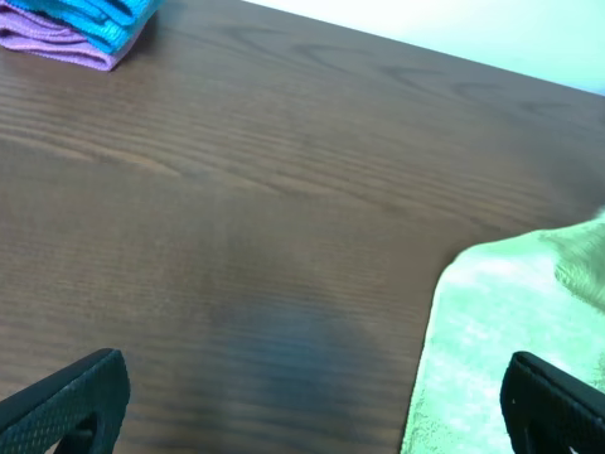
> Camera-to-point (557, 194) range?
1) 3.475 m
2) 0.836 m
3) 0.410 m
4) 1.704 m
3
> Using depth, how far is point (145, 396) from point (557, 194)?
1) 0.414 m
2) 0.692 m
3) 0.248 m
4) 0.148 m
1
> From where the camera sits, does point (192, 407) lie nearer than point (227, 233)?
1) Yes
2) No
1
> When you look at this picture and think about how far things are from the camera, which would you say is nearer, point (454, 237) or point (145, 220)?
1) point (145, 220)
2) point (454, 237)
1
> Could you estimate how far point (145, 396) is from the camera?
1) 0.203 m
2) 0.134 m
1
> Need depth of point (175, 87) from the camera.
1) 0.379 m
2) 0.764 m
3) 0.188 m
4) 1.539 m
1
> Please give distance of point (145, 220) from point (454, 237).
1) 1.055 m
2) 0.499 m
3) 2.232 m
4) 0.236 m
4
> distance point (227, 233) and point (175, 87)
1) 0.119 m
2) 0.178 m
2
